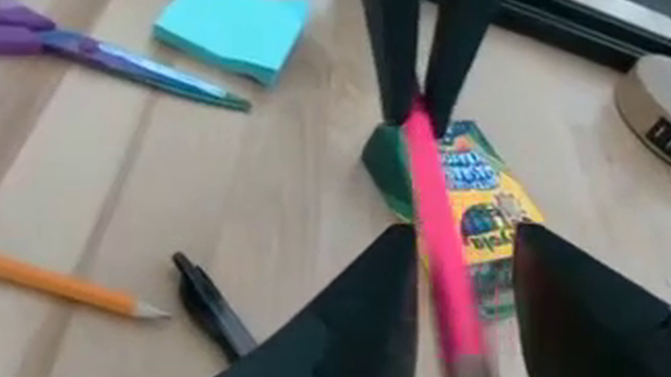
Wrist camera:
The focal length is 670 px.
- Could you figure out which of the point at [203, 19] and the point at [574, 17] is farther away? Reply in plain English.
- Comparing the point at [203, 19] with the point at [574, 17], the object at greater depth is the point at [574, 17].
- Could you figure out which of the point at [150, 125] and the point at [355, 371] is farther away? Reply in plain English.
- Comparing the point at [150, 125] with the point at [355, 371], the object at greater depth is the point at [150, 125].
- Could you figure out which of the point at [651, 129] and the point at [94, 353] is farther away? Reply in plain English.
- Comparing the point at [651, 129] with the point at [94, 353], the object at greater depth is the point at [651, 129].
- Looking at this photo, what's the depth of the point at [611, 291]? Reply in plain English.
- Seen from the camera, the point at [611, 291] lies at a depth of 8 centimetres.
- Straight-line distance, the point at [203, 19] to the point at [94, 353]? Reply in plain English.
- A straight line from the point at [203, 19] to the point at [94, 353] would be 22 centimetres long.
